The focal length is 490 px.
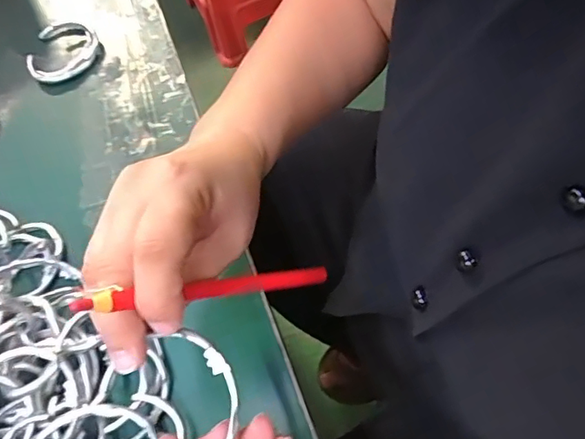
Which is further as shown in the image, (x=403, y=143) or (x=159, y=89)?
(x=159, y=89)

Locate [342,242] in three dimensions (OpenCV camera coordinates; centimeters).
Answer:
(4.8, 2.2, 46.9)

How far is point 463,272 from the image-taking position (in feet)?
0.66

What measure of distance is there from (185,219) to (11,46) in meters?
0.38

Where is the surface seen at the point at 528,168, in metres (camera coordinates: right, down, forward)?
(0.090, -0.020, 0.182)

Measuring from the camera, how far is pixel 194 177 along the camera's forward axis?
224 millimetres

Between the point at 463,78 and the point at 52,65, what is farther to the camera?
the point at 52,65

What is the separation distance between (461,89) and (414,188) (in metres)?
0.05

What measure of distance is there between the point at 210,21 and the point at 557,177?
135.5 centimetres

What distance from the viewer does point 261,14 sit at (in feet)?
4.45

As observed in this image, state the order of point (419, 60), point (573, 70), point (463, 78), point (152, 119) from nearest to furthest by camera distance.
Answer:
point (573, 70), point (463, 78), point (419, 60), point (152, 119)

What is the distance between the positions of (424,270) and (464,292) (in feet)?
0.10

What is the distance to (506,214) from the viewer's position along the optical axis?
0.615 ft

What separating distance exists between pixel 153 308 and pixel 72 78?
315 mm

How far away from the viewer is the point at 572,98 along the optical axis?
170 millimetres

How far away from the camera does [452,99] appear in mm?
217

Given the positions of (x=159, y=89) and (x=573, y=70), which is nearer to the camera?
(x=573, y=70)

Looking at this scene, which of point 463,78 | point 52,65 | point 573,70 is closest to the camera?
point 573,70

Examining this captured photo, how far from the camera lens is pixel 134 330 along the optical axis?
0.706 ft

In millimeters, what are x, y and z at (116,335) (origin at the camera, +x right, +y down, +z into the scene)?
(-75, 49, 214)

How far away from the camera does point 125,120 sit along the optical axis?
0.41m

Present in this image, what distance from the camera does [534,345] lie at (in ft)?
0.64

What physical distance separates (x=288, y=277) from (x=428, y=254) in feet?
0.31
